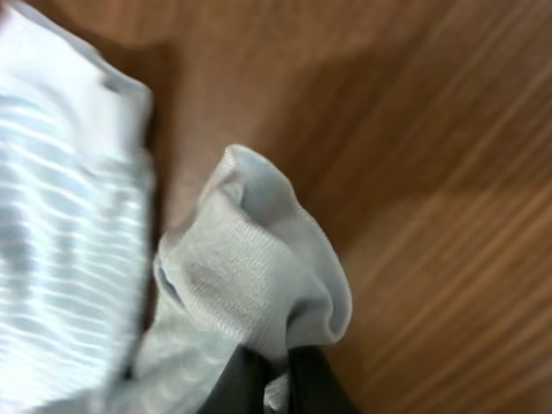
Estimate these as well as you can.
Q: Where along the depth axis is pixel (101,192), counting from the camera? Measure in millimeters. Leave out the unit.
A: 158
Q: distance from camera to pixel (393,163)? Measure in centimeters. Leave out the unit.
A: 12.4
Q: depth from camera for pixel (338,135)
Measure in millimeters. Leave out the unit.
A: 125
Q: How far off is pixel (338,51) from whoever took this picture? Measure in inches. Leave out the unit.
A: 4.5
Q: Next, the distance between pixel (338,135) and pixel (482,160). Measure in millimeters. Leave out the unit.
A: 46
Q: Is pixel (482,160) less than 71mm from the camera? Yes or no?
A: no
